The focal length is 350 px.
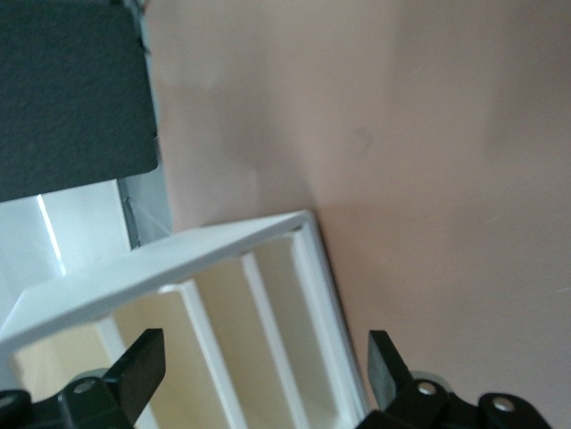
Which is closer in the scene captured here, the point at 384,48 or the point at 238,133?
the point at 384,48

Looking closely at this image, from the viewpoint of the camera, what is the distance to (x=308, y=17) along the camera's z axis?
316mm

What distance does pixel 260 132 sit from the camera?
42.7 centimetres

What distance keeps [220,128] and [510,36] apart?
0.376 m

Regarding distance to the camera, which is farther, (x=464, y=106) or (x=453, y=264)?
(x=453, y=264)

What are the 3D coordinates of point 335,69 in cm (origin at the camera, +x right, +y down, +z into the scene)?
(4.2, -13.4, 30.9)

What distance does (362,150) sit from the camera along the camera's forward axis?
1.022 ft

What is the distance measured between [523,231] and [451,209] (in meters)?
0.050

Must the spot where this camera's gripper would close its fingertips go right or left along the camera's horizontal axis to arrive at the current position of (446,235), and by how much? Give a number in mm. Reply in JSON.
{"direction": "right", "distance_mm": 134}

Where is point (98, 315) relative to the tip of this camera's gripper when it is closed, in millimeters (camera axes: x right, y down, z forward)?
(-131, 10, 92)

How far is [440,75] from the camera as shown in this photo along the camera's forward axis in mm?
240

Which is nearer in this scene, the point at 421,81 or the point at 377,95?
the point at 421,81

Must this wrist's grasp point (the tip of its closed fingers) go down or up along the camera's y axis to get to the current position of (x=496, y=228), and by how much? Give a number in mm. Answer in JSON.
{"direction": "up", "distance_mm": 55}

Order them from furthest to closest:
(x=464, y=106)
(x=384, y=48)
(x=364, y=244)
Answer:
(x=364, y=244), (x=384, y=48), (x=464, y=106)

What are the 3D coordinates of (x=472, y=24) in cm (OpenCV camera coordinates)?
(11.6, -12.2, 21.6)

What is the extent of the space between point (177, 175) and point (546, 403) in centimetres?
63.0

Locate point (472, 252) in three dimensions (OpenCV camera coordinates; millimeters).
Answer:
(138, 26, 258)

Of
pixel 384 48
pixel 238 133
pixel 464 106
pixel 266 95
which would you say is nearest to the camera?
pixel 464 106

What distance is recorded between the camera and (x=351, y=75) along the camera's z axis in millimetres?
297

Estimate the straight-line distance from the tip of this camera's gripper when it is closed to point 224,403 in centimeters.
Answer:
18.6

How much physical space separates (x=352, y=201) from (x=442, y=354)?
159 mm

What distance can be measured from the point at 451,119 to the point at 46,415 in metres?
0.267

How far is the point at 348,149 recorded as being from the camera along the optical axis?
0.324m

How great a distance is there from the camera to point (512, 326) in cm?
25.0

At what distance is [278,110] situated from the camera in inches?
15.22

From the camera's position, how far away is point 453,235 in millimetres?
266

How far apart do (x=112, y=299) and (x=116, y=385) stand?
16.6 cm
